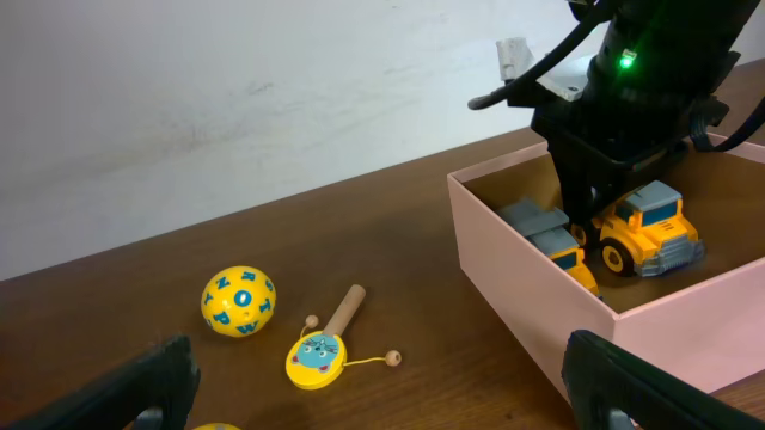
Prompt: Would a person facing the camera need to reach to their left to get the one-eyed yellow ball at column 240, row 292?
Response: no

Prompt: Would taping a card over the right half of the image leave the one-eyed yellow ball mostly uncovered?
Response: yes

